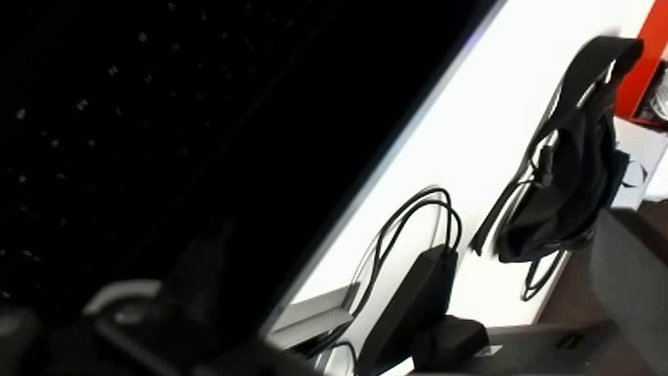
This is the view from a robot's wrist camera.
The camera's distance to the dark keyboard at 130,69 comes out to 28.2 cm.
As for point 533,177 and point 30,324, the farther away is point 533,177.
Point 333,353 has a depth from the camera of 71.8 cm.
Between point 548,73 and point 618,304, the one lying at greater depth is point 548,73.
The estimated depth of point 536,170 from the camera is 100.4 cm.
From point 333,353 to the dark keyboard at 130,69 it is 49.7 cm.
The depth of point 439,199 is 77.0 cm.
